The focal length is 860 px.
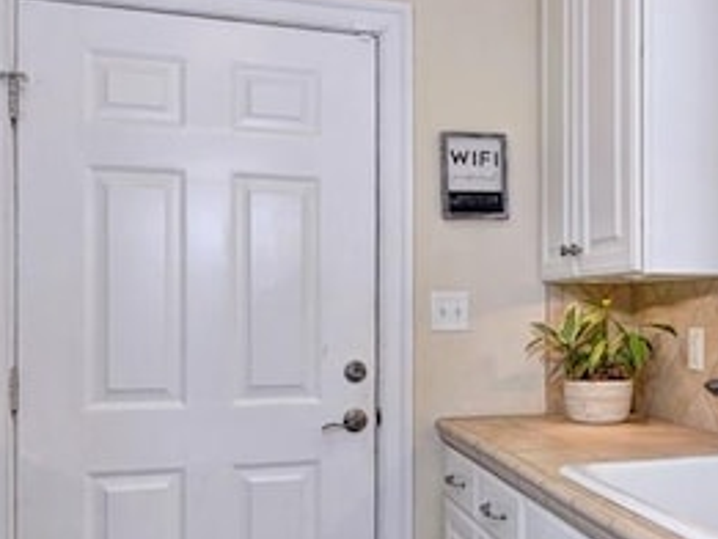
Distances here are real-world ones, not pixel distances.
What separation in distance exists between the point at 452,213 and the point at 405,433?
0.65 meters

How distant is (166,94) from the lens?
8.12ft

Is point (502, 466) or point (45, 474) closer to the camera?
point (502, 466)

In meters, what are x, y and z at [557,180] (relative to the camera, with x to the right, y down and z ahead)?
(0.55, -0.25, 2.39)

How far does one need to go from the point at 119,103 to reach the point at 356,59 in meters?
0.62

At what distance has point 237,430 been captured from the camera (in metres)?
2.41

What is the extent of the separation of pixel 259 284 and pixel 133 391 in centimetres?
43

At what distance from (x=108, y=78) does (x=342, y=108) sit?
0.58 meters

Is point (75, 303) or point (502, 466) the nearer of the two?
point (502, 466)

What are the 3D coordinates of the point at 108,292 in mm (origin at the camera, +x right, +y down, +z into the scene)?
(-617, 74, 2407)

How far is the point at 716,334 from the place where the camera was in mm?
2010

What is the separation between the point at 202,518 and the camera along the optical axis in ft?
7.81

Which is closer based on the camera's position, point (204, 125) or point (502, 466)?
point (502, 466)

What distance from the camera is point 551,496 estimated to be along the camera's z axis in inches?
57.5

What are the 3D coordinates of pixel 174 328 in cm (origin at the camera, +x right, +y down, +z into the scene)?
(-46, 17, 242)

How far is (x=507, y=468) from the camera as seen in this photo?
1.76 metres

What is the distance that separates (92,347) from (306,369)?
0.53 m

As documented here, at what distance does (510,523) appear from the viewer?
5.79 feet

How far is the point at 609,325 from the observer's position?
7.84 feet

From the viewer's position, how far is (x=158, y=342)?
2414mm

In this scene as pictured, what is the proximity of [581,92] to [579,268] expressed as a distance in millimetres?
449
